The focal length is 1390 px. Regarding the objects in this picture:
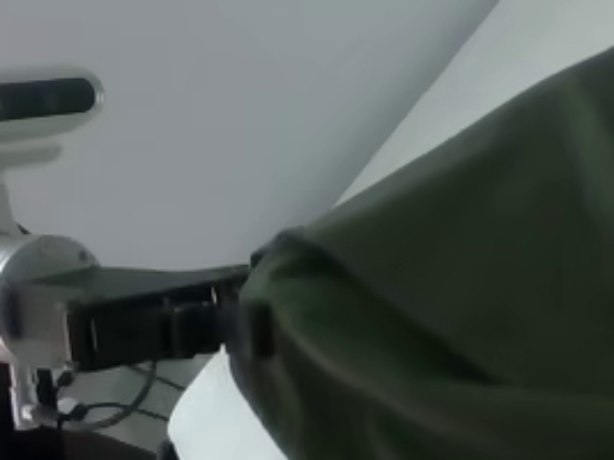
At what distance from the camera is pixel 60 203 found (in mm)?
919

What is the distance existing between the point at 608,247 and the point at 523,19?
429mm

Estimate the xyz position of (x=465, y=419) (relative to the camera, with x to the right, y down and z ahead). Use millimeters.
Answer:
(48, 58, 423)

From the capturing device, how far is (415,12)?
0.939 meters

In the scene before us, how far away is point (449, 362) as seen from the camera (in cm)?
45.1

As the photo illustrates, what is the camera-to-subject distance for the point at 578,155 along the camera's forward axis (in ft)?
1.567

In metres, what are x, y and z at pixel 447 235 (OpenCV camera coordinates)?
(0.046, 0.002, 0.459)

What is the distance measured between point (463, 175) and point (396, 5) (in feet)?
1.602

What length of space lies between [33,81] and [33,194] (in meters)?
0.363

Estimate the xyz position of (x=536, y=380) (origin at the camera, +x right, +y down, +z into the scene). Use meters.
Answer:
(0.074, 0.048, 0.446)

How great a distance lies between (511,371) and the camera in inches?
17.55

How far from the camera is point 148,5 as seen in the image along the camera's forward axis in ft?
2.966

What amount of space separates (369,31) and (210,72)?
0.111 meters

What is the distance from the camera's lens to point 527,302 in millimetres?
454

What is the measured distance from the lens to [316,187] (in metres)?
0.947

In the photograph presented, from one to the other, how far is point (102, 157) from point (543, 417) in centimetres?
54.6

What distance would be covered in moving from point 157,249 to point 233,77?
12.7 cm

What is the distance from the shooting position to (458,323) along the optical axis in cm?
44.9
